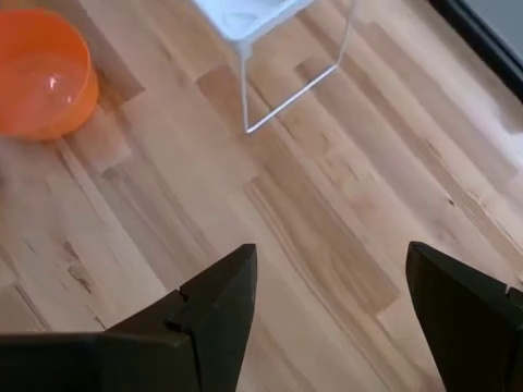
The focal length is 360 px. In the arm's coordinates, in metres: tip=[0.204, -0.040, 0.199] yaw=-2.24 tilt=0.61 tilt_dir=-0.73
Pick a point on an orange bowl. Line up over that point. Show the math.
Orange bowl: pixel (21, 74)
Spot straight below the gripper: (305, 277)
Gap right in the image ≈ -0.273 m
Gap up in the image ≈ 0.188 m
Image right, in the arm's axes = (cos(yaw), sin(yaw)) = (cos(-2.24), sin(-2.24)) = (-0.620, -0.784)
Image up, in the arm's axes = (-sin(yaw), cos(yaw)) = (0.784, -0.620)
Move = gap right · image right + gap up · image up = -0.273 · (-0.620, -0.784) + 0.188 · (0.784, -0.620) = (0.317, 0.097) m
New position = tip + move = (0.204, -0.040) + (0.317, 0.097) = (0.521, 0.057) m
Distance to move = √(0.317² + 0.097²) = 0.332 m
Lined up already (within 0.02 m)? 0.332 ≥ 0.02, so no
